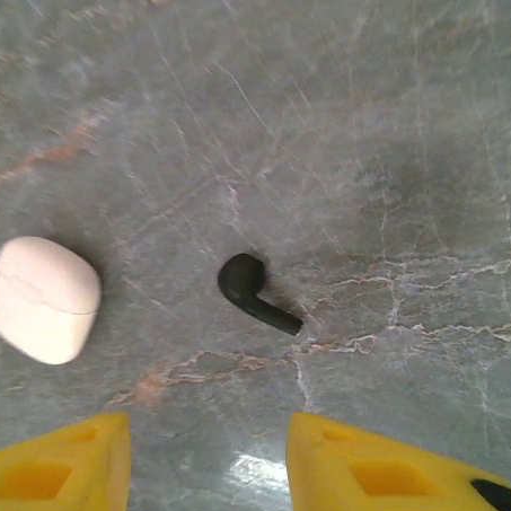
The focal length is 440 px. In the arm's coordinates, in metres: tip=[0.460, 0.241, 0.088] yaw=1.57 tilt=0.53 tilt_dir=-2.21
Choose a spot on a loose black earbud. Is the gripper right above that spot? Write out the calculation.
Loose black earbud: at (241, 280)
Where the gripper would land: (287, 345)
Error right in the picture ≈ -0.012 m
Error up in the picture ≈ 0.024 m
Picture right, in the arm's axes = (cos(yaw), sin(yaw)) = (cos(1.57), sin(1.57)) = (0.001, 1.000)
Picture up, in the arm's axes = (-sin(yaw), cos(yaw)) = (-1.000, 0.001)
Move = error right * picture right + error up * picture up = -0.012 * (0.001, 1.000) + 0.024 * (-1.000, 0.001) = (-0.024, -0.012) m
New position = tip + move = (0.460, 0.241) + (-0.024, -0.012) = (0.436, 0.229) m
Distance to move = sqrt((-0.024)^2 + (-0.012)^2) = 0.027 m
Lined up (within 0.02 m)? 0.027 >= 0.02, so no
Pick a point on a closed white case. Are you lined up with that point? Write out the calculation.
Closed white case: at (45, 299)
Where the gripper would land: (287, 345)
Error right in the picture ≈ -0.084 m
Error up in the picture ≈ 0.013 m
Picture right, in the arm's axes = (cos(yaw), sin(yaw)) = (cos(1.57), sin(1.57)) = (0.001, 1.000)
Picture up, in the arm's axes = (-sin(yaw), cos(yaw)) = (-1.000, 0.001)
Move = error right * picture right + error up * picture up = -0.084 * (0.001, 1.000) + 0.013 * (-1.000, 0.001) = (-0.013, -0.084) m
New position = tip + move = (0.460, 0.241) + (-0.013, -0.084) = (0.447, 0.157) m
Distance to move = sqrt((-0.013)^2 + (-0.084)^2) = 0.085 m
Lined up (within 0.02 m)? 0.085 >= 0.02, so no
